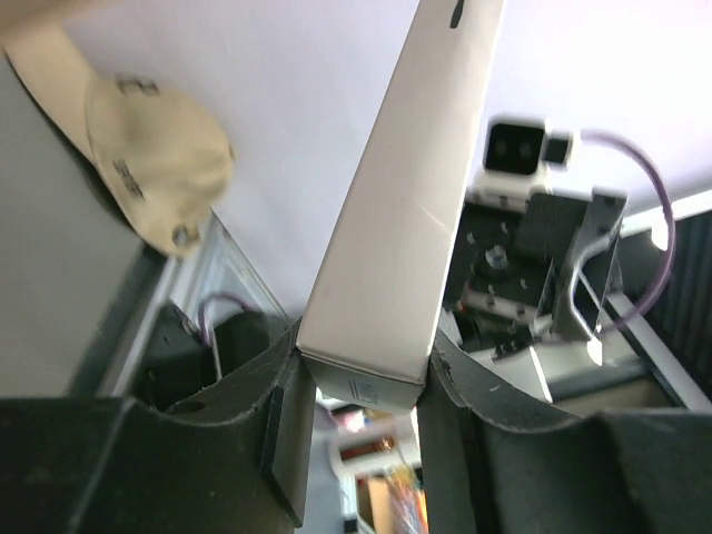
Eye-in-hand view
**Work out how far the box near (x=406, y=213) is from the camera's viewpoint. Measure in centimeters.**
11.9 cm

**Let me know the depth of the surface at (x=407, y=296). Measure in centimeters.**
10.9 cm

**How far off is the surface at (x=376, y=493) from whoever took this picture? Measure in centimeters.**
227.9 cm

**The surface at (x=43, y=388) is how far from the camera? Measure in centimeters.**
30.5 cm

